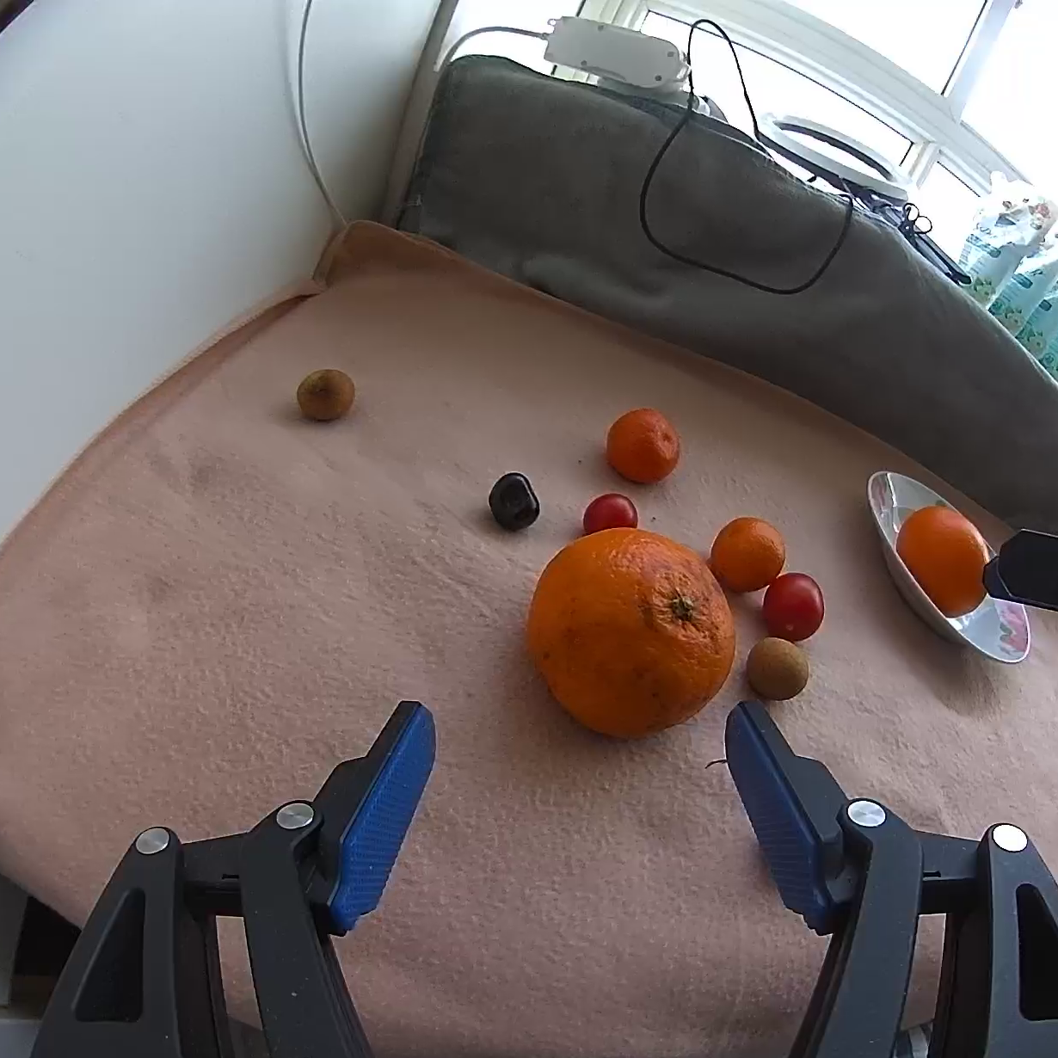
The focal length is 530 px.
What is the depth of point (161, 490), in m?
0.173
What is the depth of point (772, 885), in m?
0.156
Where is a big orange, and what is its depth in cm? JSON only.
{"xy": [633, 630], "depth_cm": 15.7}
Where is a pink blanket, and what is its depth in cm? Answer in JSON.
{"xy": [248, 603], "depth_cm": 16.2}
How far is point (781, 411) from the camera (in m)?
0.415
